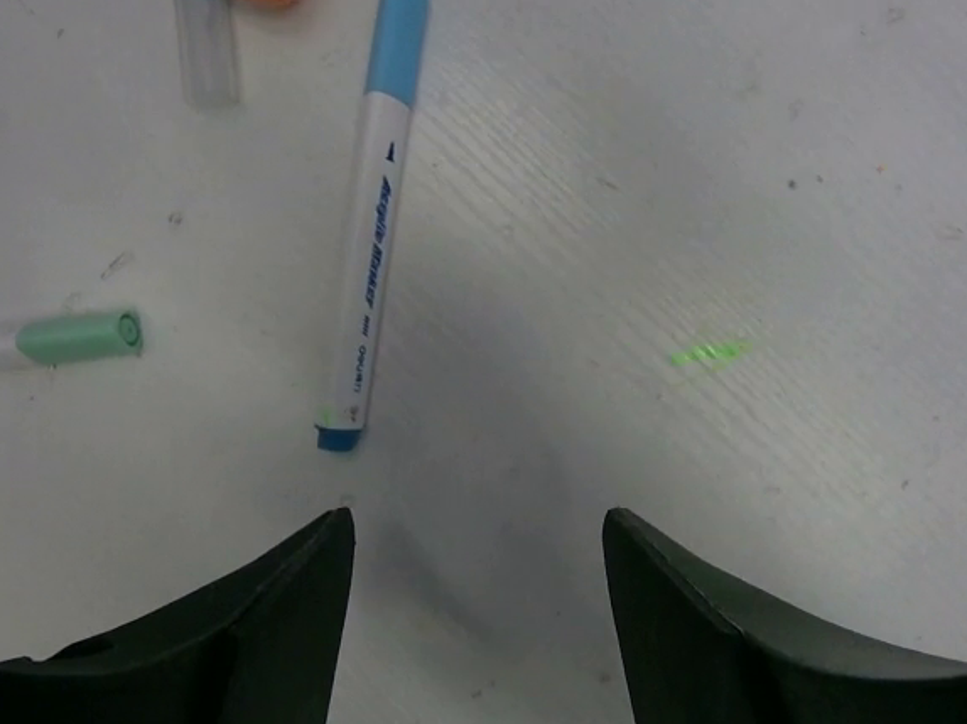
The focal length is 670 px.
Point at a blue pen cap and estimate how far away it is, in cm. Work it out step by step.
Location: (399, 66)
Opposite edges: (374, 44), (420, 51)
Span in pixels = sqrt((420 - 374)^2 + (51 - 44)^2) = 47 px
Real span: about 1.2 cm
Distance from the camera = focal length * real span / span in pixels = 670 * 1.2 / 47 = 17.1 cm
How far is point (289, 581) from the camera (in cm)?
10.4
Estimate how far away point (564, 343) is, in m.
0.174
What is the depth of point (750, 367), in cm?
16.9
